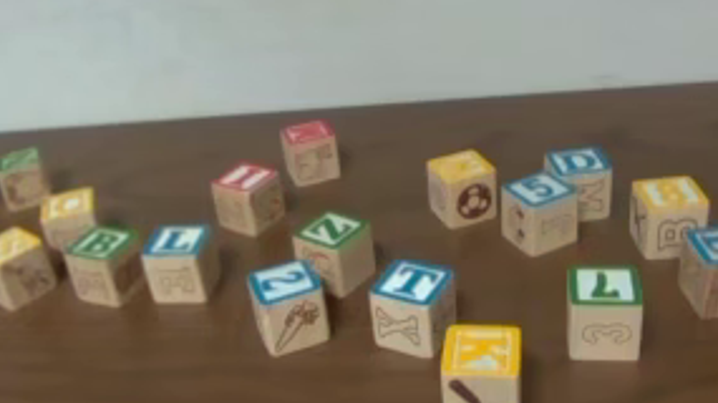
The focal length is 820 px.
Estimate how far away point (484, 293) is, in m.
0.40
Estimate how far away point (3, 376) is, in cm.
39.4
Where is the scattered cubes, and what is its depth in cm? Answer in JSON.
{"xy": [411, 303], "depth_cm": 35.6}
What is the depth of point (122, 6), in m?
0.60
